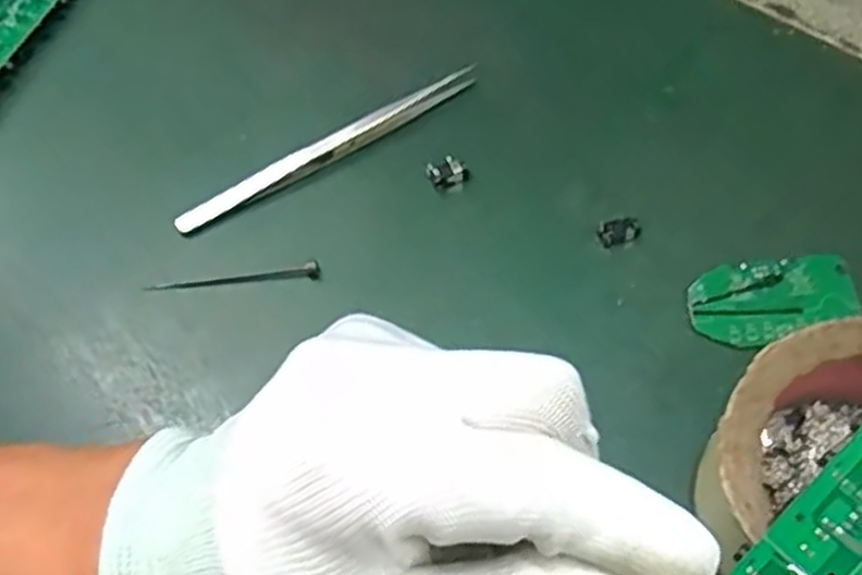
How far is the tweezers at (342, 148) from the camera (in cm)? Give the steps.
Opposite edges: (173, 225), (473, 69)
Physical span parallel to the image plane: about 13.5 cm
Span in pixels = sqrt((473 - 173)^2 + (225 - 69)^2) = 338 px
Focal length: about 850 px
Depth = focal length * physical span / span in pixels = 850 * 13.5 / 338 = 33.9 cm
